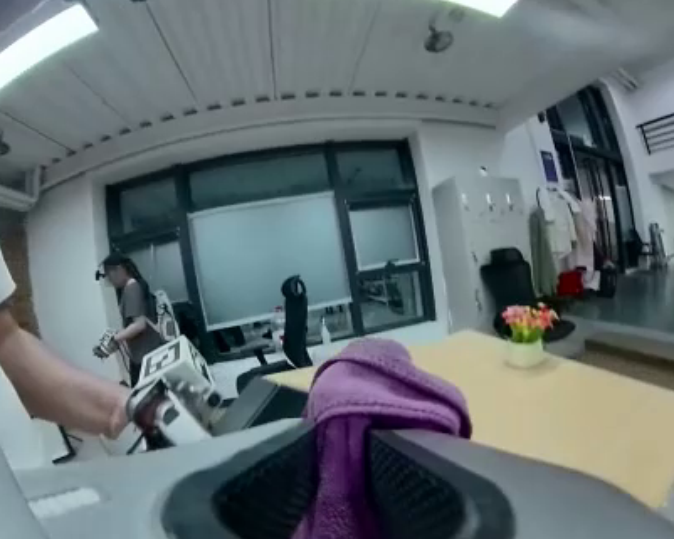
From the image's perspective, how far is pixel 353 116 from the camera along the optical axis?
2441 mm

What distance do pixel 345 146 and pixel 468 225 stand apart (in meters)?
1.596

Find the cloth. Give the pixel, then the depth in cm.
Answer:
(360, 482), 8.0 cm

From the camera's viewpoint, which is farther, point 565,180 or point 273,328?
point 565,180

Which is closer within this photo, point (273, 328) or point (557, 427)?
point (557, 427)

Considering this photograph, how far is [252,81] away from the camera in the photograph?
1923mm

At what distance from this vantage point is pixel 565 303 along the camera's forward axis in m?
2.356

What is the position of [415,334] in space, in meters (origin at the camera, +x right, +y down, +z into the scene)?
(0.828, 0.675, 2.539)

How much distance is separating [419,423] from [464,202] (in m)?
2.414

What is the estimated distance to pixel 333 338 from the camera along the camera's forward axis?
2664 mm

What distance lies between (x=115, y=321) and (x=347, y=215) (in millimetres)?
2664

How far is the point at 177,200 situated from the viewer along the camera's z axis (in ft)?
7.973

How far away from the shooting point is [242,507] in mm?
53

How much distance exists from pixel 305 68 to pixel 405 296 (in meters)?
2.463

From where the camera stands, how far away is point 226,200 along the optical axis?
2.599 meters

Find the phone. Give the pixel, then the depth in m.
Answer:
(252,405), 0.218 m

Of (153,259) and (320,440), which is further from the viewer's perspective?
(153,259)

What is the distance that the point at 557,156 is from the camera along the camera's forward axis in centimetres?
290.6

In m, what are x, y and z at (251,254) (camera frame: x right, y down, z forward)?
(-0.876, -0.165, 2.569)
